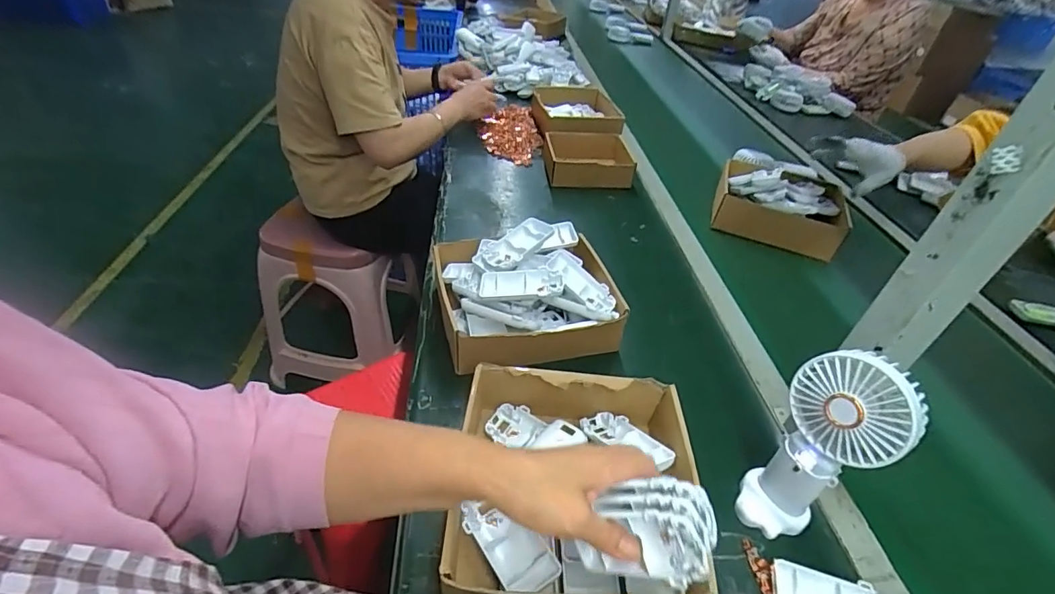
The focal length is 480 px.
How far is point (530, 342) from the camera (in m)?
0.562
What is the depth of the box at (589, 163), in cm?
97.3
